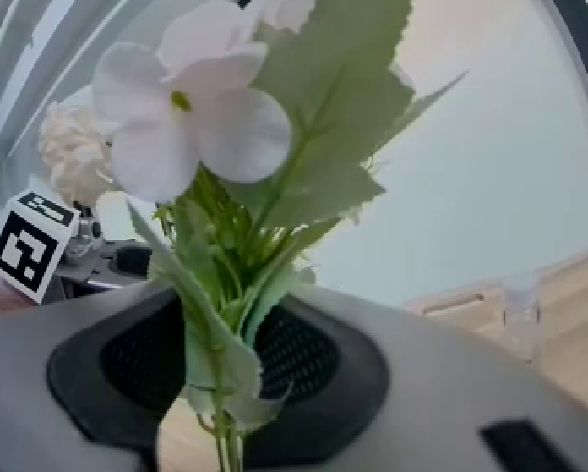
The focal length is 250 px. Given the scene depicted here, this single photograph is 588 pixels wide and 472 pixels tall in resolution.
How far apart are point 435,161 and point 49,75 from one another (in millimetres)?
1887

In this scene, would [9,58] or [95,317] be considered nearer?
[95,317]

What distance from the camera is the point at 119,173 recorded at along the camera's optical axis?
0.207 feet

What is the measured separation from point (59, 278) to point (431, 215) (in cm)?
93.9

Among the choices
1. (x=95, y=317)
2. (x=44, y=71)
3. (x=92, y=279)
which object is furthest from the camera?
(x=44, y=71)

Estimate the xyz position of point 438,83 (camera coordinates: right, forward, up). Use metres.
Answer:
(0.490, 0.708, 0.434)

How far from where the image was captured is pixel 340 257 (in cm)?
98.2

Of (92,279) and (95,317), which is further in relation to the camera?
(92,279)

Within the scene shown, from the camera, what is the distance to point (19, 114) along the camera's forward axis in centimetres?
93.7

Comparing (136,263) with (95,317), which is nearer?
(95,317)

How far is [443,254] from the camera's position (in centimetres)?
87.4

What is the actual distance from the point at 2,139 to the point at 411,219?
9.086 ft

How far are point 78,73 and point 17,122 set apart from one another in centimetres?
104.8

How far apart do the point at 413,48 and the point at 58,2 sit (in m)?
1.472

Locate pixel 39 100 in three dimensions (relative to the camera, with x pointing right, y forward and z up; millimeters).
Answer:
(-1539, 898, 737)

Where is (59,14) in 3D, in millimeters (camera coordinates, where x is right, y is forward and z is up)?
(-960, 494, 893)

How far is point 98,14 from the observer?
1.923 feet

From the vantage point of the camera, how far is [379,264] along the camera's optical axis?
37.34 inches

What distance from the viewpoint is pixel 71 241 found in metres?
0.177

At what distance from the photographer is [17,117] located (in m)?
0.962

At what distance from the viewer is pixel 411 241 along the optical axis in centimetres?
89.2

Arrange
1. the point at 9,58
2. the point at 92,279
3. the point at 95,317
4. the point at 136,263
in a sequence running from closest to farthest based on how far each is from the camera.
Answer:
the point at 95,317, the point at 92,279, the point at 136,263, the point at 9,58

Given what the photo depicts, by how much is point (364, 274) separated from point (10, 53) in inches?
70.94
